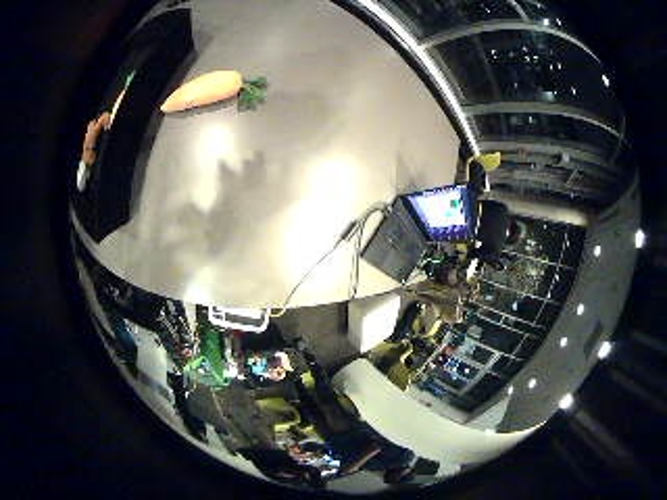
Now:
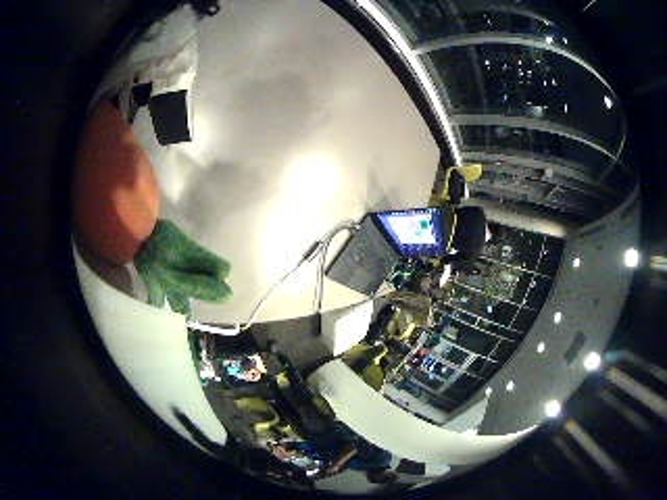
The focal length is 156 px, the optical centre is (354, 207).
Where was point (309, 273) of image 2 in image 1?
[344, 257]
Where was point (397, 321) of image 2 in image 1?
[422, 319]
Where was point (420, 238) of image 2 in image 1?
[449, 219]
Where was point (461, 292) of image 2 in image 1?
[486, 289]
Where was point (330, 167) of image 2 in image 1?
[363, 151]
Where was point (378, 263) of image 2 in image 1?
[409, 248]
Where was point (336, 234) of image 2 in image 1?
[370, 216]
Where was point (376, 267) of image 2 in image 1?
[408, 252]
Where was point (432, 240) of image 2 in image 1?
[461, 221]
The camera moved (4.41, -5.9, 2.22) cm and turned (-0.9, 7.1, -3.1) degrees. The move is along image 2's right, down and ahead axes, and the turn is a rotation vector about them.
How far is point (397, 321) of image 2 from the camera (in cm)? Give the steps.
In image 1: (422, 319)
Lens distortion: too large to triangulate
Depth by eye: about 255.7 cm
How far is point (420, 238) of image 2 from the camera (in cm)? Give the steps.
In image 1: (449, 219)
Lens distortion: too large to triangulate
Depth by eye: about 56.3 cm
